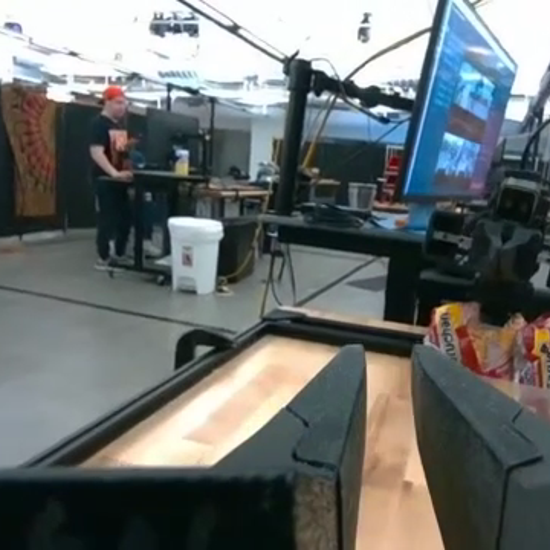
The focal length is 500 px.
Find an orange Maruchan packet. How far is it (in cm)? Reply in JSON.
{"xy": [474, 342], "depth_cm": 59.8}
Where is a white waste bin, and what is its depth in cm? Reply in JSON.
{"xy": [196, 234], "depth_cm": 402.2}
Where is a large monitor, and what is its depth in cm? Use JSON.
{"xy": [468, 66], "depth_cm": 110.0}
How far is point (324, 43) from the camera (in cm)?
520.0
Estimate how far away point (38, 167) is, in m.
5.046
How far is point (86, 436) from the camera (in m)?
0.440
